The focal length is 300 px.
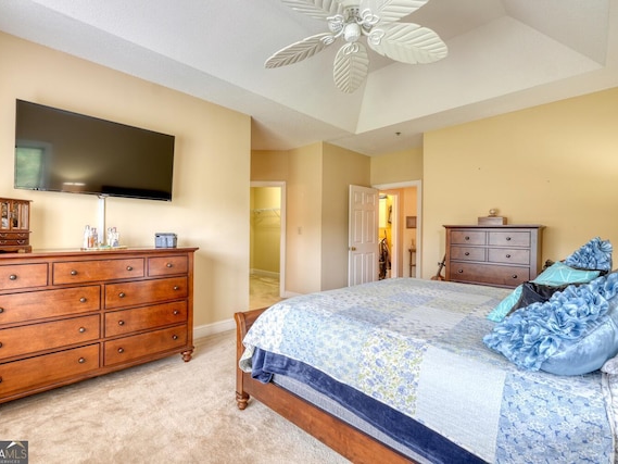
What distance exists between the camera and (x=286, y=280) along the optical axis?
5.37 m

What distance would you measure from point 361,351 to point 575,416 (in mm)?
679

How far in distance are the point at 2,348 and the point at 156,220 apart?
4.85ft

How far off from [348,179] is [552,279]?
12.9ft

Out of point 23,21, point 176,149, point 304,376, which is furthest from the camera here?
point 176,149

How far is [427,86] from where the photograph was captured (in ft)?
11.8

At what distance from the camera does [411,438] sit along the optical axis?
1141 mm

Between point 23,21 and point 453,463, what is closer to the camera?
point 453,463

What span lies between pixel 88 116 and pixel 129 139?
1.06ft

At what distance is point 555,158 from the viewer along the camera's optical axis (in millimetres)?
3341

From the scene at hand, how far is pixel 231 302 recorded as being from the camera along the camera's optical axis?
3.61 m

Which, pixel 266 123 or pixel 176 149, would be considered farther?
pixel 266 123

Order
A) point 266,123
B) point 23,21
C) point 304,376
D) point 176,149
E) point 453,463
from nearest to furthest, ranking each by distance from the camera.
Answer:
point 453,463 < point 304,376 < point 23,21 < point 176,149 < point 266,123

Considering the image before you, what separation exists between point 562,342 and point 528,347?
89 millimetres

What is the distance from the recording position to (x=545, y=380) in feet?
3.03

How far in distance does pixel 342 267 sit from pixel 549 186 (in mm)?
3064

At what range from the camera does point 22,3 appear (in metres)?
1.90

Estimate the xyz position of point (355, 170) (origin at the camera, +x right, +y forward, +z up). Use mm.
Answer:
(846, 5493, 1128)

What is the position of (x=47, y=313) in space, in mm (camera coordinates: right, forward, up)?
(-1733, 1978, -539)

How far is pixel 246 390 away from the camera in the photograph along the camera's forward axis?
6.31ft

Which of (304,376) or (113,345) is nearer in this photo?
(304,376)

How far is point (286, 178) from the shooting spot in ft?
17.7

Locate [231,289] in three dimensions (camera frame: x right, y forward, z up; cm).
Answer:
(-93, 360, -69)
